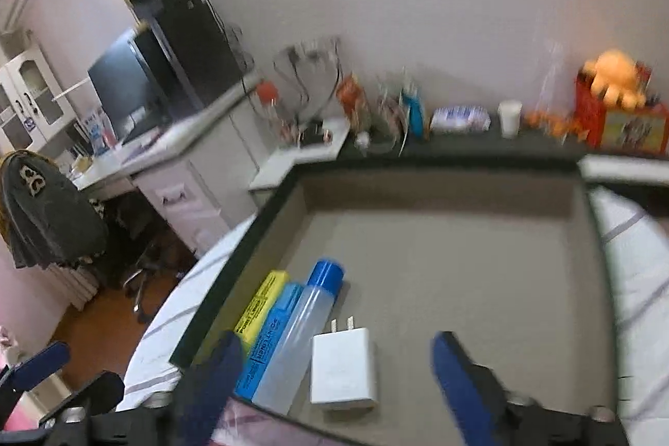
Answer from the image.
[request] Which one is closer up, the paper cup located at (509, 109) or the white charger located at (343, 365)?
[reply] The white charger.
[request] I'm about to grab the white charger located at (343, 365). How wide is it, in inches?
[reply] 1.6 in.
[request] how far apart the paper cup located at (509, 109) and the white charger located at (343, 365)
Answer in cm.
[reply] 95.1 cm.
